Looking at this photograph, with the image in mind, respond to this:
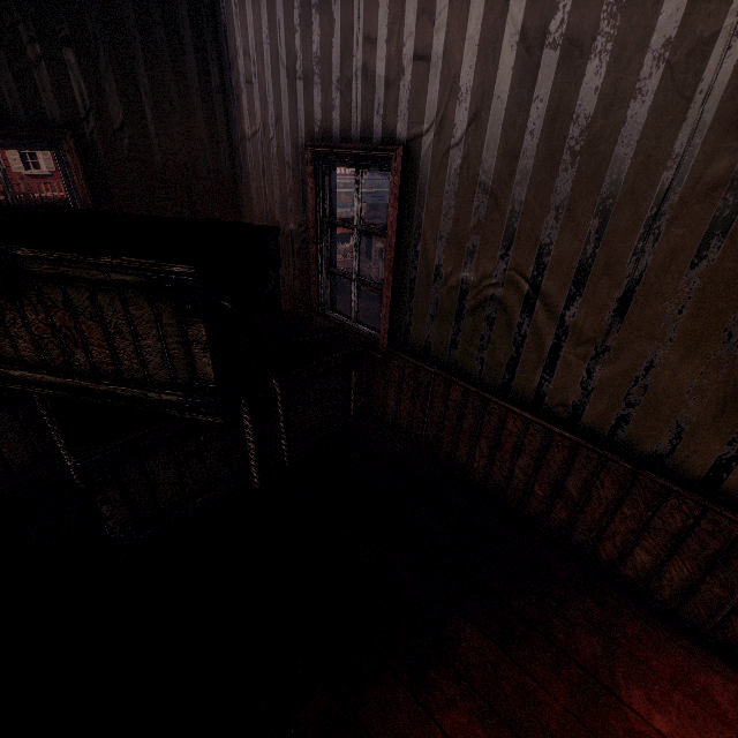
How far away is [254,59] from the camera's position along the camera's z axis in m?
3.21

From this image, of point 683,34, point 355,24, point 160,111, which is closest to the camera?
point 683,34

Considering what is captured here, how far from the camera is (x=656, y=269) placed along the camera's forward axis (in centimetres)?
171

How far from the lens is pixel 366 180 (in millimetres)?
22922

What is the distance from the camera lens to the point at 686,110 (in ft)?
4.84

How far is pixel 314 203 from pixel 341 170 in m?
21.3

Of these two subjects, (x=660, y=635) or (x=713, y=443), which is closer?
(x=713, y=443)

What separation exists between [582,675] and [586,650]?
0.13 meters

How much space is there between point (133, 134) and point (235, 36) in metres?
1.26

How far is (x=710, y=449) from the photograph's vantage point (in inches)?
70.4

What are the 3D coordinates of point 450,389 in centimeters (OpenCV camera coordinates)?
(62, 15, 280)

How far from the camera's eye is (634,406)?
1966 mm

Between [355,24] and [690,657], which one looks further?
[355,24]

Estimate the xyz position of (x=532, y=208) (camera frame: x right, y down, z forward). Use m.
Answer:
(0.89, -0.87, 2.01)

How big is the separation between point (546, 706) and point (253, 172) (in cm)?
464

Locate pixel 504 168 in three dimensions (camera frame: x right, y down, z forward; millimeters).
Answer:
(749, -1107, 2041)

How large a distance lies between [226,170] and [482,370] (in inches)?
135

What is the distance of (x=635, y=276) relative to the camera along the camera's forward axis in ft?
5.82

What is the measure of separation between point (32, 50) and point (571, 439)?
4644 millimetres

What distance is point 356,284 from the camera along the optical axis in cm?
327

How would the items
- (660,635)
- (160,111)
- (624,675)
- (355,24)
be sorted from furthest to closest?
1. (160,111)
2. (355,24)
3. (660,635)
4. (624,675)

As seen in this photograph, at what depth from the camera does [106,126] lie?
3.15m
